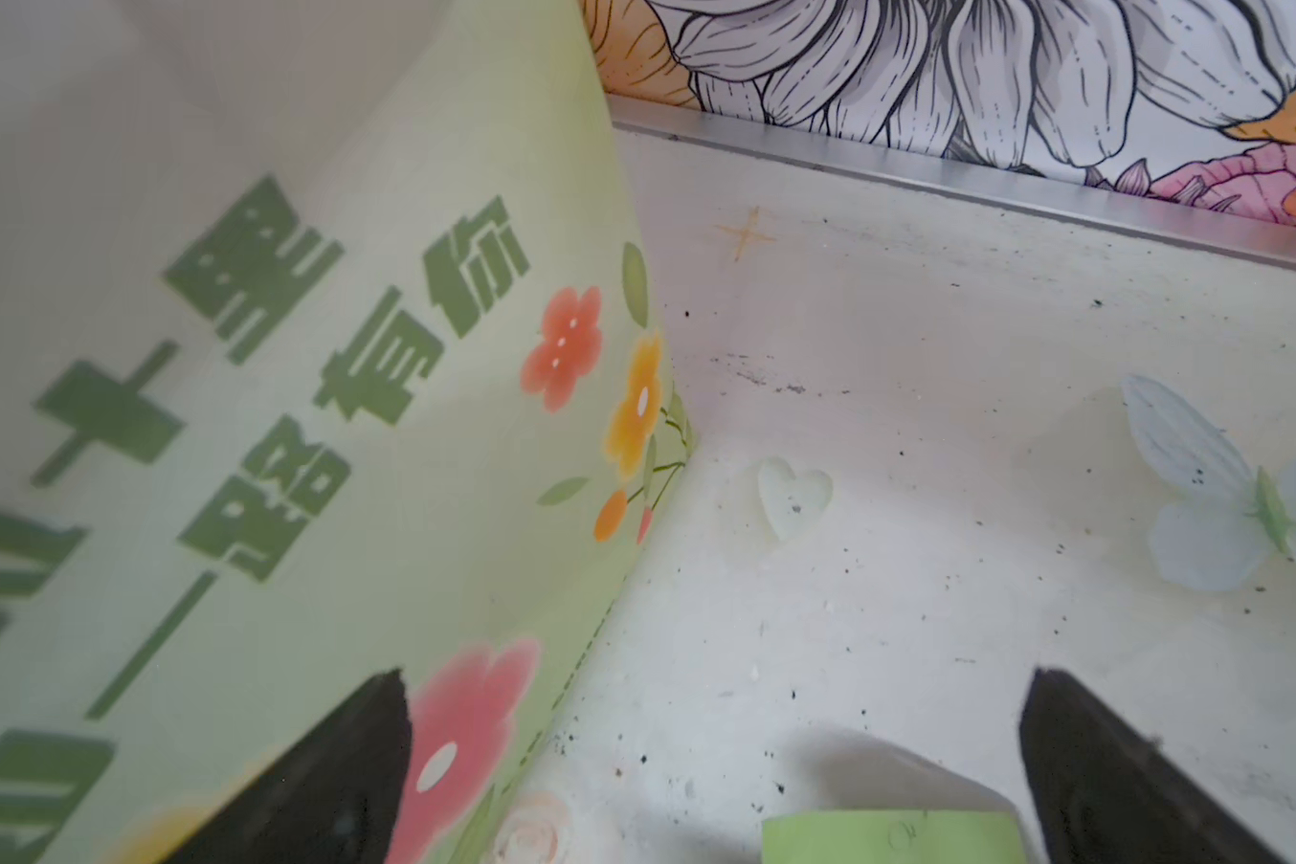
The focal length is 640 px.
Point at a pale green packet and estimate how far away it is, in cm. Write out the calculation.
Pixel: (896, 847)
Endpoints: (762, 845), (1024, 845)
Apparent span = 1024 - 762 = 262 px
Physical span ≈ 8.8 cm
Distance = focal length * physical span / apparent span = 640 * 8.8 / 262 = 21.5 cm
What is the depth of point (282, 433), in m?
0.097
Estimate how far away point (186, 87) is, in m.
0.067
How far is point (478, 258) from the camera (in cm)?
11.7
